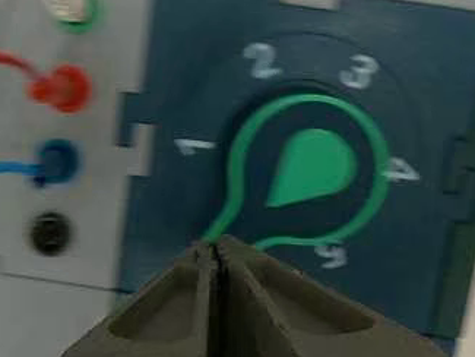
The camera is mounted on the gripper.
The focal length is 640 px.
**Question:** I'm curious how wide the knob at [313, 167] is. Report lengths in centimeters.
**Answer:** 4.4 cm.

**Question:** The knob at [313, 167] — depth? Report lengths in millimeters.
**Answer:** 169 mm.

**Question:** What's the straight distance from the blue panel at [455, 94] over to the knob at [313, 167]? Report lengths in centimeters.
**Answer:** 5.3 cm.

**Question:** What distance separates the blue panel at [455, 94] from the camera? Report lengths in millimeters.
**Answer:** 186 mm.

